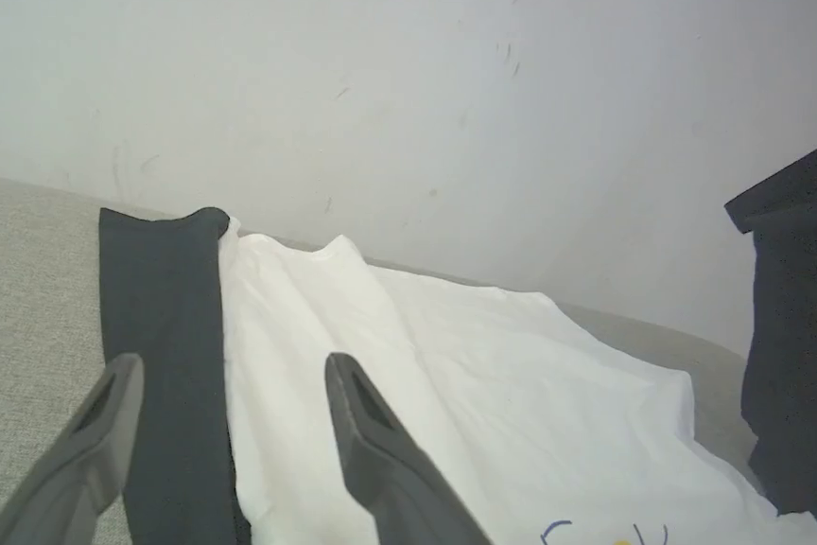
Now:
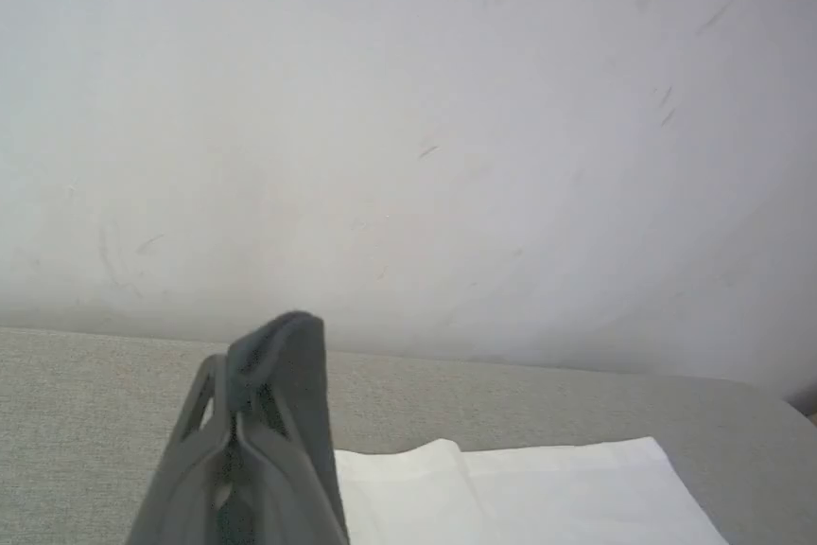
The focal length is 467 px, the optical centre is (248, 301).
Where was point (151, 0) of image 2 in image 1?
out of view
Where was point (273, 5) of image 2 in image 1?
out of view
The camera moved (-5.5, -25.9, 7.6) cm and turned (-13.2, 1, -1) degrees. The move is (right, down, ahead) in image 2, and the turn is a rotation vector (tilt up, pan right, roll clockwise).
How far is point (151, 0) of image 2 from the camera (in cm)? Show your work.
Match in image 1: out of view, so can't triangulate
Estimated depth: about 26.6 cm
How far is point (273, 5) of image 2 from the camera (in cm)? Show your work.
Match in image 1: out of view, so can't triangulate
Estimated depth: about 26.8 cm
